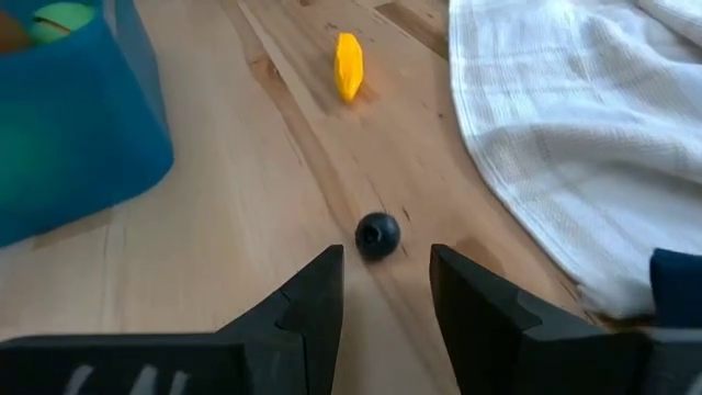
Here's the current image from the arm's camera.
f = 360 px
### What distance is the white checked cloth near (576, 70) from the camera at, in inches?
7.0 in

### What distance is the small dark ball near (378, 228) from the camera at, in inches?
4.6 in

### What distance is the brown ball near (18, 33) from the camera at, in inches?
6.6 in

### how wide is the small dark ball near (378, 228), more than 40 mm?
No

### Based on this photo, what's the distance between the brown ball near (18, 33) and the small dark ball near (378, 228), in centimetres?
19.6 cm

